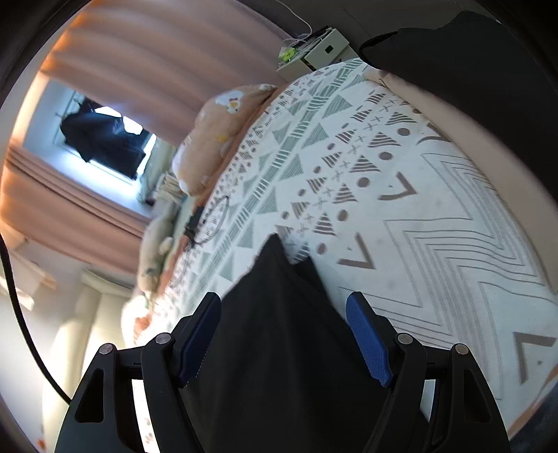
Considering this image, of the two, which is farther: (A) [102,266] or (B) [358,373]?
(A) [102,266]

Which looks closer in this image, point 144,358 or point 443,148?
point 144,358

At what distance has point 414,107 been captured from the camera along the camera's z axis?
0.208 meters

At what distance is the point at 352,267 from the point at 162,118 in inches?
62.82

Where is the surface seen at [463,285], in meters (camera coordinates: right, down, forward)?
(0.133, 0.034, 0.112)

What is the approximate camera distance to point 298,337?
20.9 centimetres

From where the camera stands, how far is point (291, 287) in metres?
0.253

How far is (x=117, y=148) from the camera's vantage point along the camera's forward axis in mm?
1355

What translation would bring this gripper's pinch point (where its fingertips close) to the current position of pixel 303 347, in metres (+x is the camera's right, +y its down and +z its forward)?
(0.021, 0.074, 0.069)

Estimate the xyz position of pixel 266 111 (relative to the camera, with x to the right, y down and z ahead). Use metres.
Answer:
(-0.058, -0.463, 0.673)

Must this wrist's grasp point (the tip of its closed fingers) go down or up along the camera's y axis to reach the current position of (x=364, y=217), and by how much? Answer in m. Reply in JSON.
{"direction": "up", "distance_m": 0.060}

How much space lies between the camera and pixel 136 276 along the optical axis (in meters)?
1.562

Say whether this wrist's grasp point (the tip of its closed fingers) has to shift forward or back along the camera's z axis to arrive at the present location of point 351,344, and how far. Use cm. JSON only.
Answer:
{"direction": "forward", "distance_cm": 4.6}

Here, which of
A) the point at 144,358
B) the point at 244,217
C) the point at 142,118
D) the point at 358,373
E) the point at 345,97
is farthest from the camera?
the point at 142,118

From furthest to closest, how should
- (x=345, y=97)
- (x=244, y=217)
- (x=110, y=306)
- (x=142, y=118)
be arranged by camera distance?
(x=110, y=306)
(x=142, y=118)
(x=244, y=217)
(x=345, y=97)

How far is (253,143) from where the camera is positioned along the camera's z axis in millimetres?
620

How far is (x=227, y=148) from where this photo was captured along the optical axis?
0.898m

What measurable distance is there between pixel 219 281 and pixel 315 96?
0.497 m

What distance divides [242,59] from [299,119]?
128.5cm

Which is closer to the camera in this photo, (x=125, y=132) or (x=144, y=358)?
(x=144, y=358)

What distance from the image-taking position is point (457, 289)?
116 mm

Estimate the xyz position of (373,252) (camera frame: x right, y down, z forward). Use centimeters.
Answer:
(9.0, 1.3, 19.8)

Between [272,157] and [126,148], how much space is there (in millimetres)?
1783

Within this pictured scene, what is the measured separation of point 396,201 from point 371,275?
0.078 m

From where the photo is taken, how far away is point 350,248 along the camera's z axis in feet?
0.732

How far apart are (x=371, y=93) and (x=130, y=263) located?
197.2 centimetres

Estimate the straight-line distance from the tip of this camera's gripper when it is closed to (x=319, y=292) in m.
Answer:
0.105
